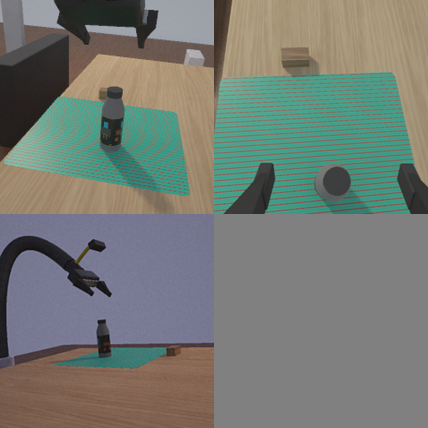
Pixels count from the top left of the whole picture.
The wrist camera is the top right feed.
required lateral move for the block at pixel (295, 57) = left
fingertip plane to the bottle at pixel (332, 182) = 5.3cm
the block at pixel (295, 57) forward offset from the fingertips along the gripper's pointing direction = 28.7cm
